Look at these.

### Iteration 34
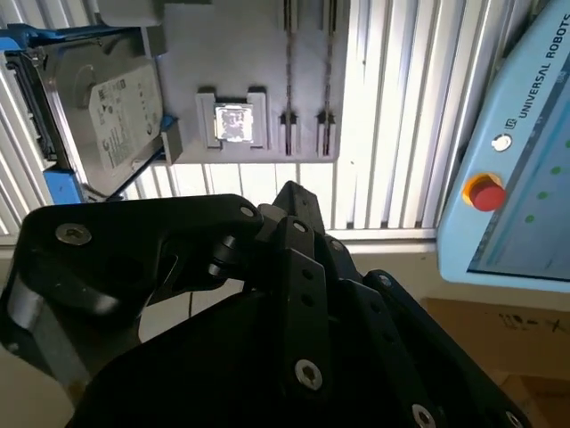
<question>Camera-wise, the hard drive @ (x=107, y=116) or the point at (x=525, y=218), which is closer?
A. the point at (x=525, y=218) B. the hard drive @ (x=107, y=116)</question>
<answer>B.</answer>
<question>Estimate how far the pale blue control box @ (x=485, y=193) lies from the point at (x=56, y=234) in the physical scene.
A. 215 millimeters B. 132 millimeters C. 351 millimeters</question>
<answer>C.</answer>
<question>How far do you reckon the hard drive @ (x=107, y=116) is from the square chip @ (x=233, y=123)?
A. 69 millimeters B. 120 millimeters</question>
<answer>B.</answer>
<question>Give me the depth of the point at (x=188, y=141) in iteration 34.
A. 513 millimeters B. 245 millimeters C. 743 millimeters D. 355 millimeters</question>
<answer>D.</answer>

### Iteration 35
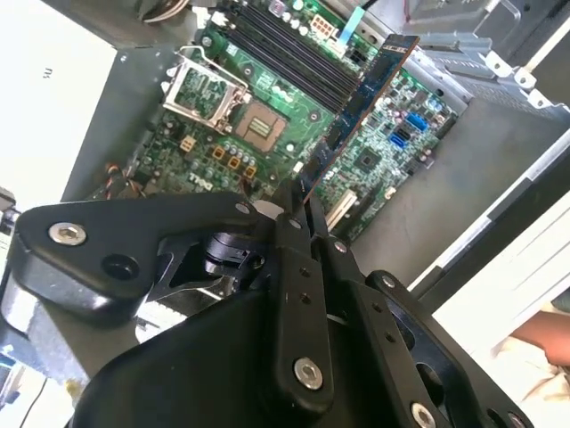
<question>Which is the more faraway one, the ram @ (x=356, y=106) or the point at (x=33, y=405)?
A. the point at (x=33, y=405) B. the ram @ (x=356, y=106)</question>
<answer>A.</answer>
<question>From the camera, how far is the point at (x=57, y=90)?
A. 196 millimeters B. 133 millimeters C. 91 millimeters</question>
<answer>A.</answer>
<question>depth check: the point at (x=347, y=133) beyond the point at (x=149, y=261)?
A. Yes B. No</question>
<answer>A.</answer>
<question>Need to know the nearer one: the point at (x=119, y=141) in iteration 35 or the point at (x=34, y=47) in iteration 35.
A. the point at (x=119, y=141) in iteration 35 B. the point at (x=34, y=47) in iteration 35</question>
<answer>B.</answer>
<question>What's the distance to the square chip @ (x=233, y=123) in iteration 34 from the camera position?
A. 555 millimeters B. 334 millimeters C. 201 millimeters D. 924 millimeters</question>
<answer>B.</answer>
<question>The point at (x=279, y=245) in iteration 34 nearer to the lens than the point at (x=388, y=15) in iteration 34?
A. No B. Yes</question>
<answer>B.</answer>
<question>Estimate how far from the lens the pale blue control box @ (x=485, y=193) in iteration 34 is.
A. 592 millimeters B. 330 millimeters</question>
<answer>B.</answer>
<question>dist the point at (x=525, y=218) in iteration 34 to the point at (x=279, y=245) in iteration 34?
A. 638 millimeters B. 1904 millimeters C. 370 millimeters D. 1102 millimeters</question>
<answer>C.</answer>
